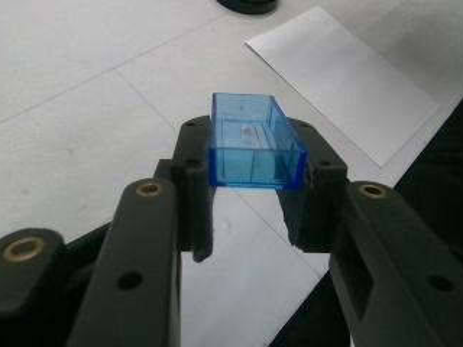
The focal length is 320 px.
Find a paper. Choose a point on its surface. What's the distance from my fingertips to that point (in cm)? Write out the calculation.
Where the fingertips would meet: at (236, 160), depth ≈ 10.8 cm
Paper: at (375, 104), depth ≈ 26.0 cm
Forward = object depth − fingertip depth = 26.0 − 10.8 = 15.2 cm
Right of the fingertips ≈ 12.2 cm
Down from the fingertips ≈ -5.3 cm
Straight-line distance = √(forward² + right² + down²) = √(15.2² + 12.2² + (-5.3)²) = 20.2 cm
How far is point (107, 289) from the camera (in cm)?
5.1
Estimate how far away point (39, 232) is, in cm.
6.4
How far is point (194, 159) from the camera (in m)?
0.086
